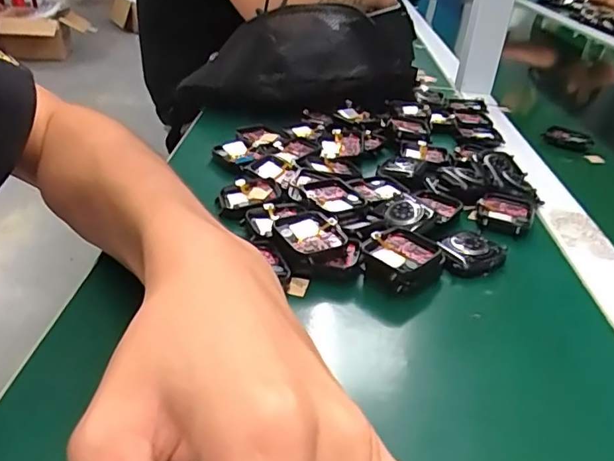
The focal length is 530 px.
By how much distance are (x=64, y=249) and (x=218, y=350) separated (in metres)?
1.58

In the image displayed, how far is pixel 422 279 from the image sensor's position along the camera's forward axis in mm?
300

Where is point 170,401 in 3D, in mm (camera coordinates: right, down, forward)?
(-38, 48, 149)

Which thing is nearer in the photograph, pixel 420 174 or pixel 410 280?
pixel 410 280

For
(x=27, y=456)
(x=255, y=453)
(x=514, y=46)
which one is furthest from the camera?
(x=514, y=46)

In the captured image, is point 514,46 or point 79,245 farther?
point 514,46

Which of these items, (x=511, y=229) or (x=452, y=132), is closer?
(x=511, y=229)

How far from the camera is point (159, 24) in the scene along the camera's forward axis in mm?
1126

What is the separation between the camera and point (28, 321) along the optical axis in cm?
137.2

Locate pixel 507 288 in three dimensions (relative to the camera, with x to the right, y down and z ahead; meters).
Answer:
(0.121, 0.035, 0.321)

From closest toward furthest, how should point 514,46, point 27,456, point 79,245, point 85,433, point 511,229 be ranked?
1. point 85,433
2. point 27,456
3. point 511,229
4. point 79,245
5. point 514,46

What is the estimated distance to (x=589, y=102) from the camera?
2.07 meters

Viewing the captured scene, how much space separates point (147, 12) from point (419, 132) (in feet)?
2.83

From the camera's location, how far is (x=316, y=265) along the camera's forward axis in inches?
12.07

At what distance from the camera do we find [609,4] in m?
1.57

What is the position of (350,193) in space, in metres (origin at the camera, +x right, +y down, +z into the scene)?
(0.031, -0.026, 0.376)

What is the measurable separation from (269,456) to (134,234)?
0.477 ft

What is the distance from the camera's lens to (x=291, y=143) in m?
0.47

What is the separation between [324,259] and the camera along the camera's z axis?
12.17 inches

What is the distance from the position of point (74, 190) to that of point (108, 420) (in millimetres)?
199

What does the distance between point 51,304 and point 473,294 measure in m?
1.37

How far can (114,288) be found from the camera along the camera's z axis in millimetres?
289

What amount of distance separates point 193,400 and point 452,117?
0.48 meters
